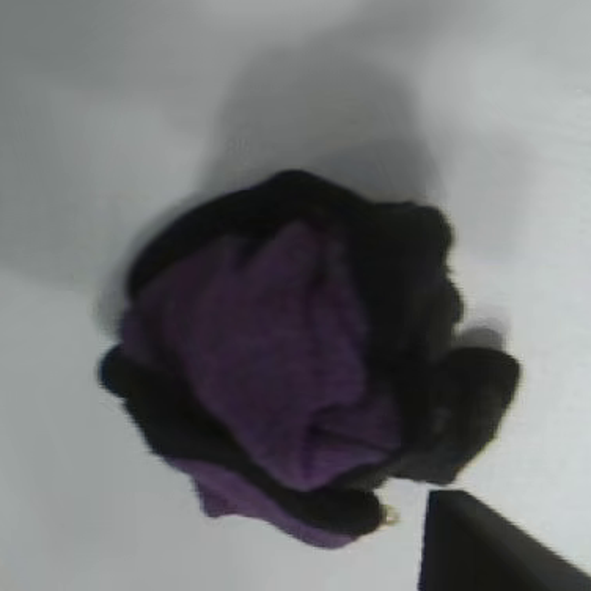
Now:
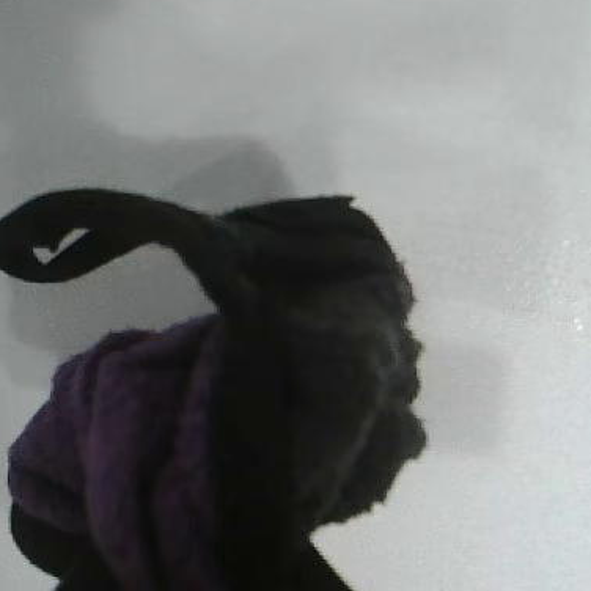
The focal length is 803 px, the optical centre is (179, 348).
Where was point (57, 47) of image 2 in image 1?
out of view
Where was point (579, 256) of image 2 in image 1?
out of view
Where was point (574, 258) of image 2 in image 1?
out of view
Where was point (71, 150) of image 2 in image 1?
out of view
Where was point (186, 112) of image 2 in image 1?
out of view
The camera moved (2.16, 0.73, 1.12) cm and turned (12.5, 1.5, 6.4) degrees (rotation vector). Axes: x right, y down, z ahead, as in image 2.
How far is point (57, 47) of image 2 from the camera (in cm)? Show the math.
In image 1: out of view, so can't triangulate
Estimated depth ≈ 16.2 cm
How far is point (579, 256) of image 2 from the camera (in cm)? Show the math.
In image 1: out of view, so can't triangulate
Estimated depth ≈ 15.7 cm
